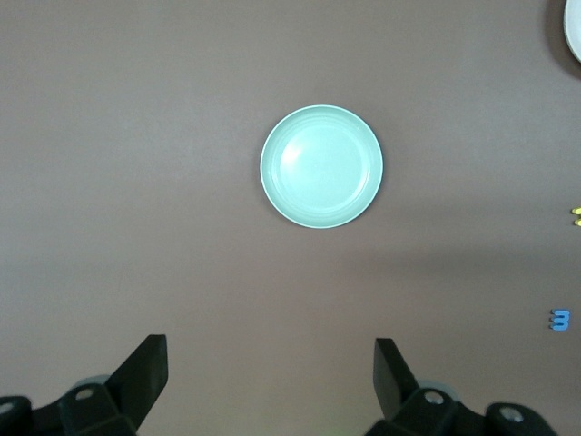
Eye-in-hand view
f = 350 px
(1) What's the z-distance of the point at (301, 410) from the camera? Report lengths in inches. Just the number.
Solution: 26.6
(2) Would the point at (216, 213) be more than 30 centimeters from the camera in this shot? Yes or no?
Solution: Yes.
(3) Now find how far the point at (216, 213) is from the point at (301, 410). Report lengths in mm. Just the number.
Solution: 410
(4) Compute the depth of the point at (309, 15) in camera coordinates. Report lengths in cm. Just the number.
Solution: 56.5
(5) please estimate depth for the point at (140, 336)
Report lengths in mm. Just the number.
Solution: 674
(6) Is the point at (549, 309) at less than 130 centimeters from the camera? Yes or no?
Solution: Yes.
